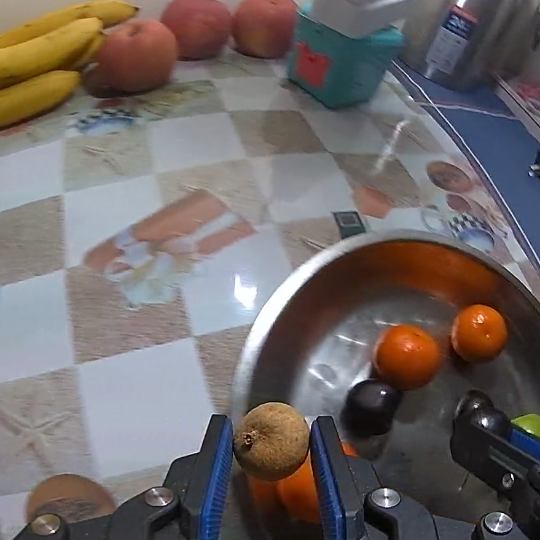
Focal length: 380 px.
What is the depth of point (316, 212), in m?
0.246
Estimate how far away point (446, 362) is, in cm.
22.0
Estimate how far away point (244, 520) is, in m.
0.168
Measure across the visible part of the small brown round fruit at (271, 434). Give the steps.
Physical span: about 2.6 cm
Endpoints: (271, 402), (271, 481)
Apparent span = 481 - 402 = 79 px
